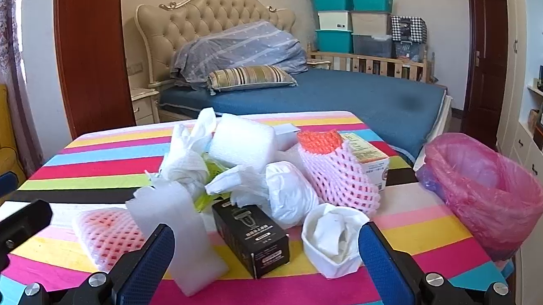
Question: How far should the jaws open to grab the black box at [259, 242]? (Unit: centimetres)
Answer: 4.9 cm

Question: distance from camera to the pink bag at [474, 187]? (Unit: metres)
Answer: 0.248 m

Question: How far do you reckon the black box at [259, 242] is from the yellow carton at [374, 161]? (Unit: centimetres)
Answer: 18.1 cm

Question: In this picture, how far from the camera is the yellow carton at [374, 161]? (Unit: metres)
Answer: 0.303 m

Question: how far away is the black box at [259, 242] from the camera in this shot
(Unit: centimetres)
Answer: 21.2 cm

